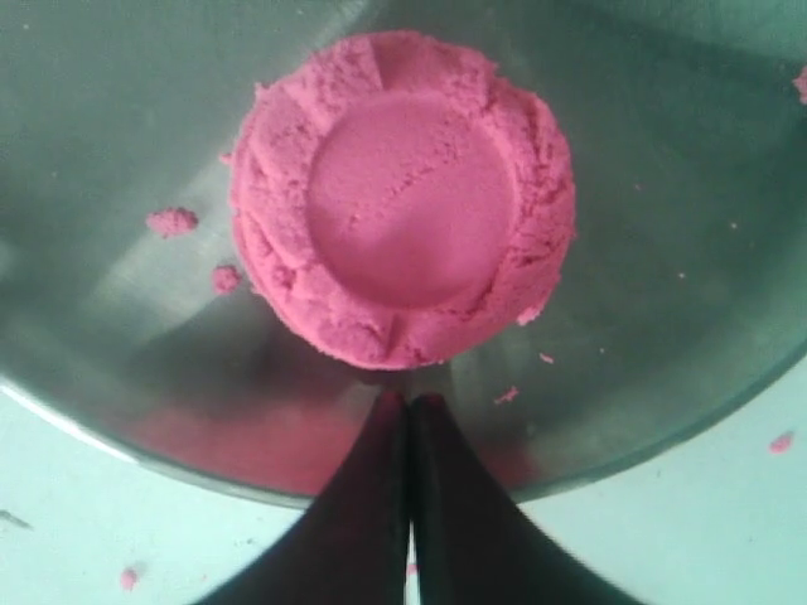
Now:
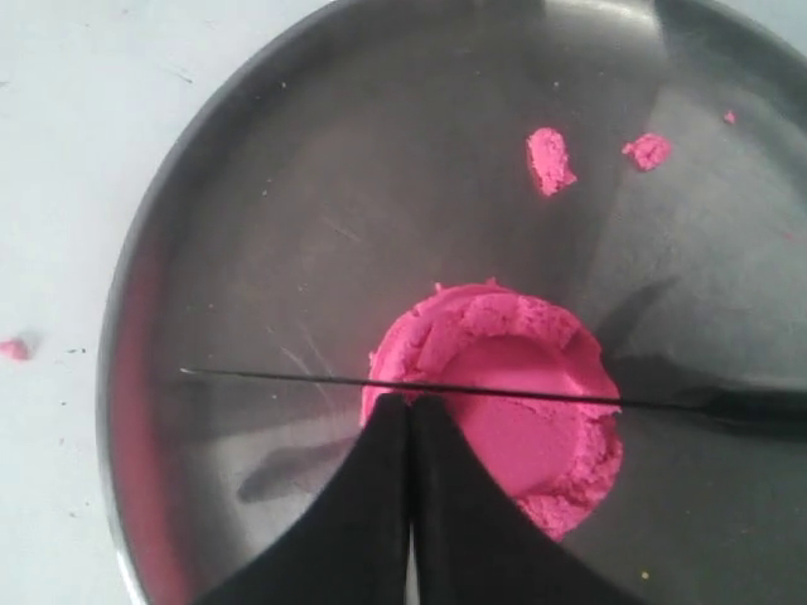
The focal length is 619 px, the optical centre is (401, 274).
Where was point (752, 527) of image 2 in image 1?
[698, 81]
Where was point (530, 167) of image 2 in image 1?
out of view
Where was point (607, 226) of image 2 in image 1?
out of view
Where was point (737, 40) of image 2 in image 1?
out of view
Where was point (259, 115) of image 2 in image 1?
out of view
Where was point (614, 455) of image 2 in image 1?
moved
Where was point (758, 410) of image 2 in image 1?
out of view
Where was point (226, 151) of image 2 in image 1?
out of view
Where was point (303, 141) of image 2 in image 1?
out of view
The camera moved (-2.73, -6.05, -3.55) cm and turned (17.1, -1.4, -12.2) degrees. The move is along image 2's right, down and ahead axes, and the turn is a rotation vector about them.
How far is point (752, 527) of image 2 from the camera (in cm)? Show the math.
Match in image 1: (698, 81)
Lens distortion: small
Corrected for the turn = (698, 81) rotated by (-17.1, 1.4, 12.2) degrees = (721, 336)
Parallax in y = 336 - 527 = -191 px
Pixels from centre = 336 - 274 = 62 px
Depth = (focal length * move down - pixels from centre * move ahead) / parallax = (619 * (-6.05) - 62 * (-3.55)) / (-191) = (-3744.95 - (-220.1)) / (-191) = -3524.85 / (-191) = 18.5 cm
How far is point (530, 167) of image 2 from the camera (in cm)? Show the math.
Match in image 1: out of view, so can't triangulate
Depth by eye ≈ 20.7 cm
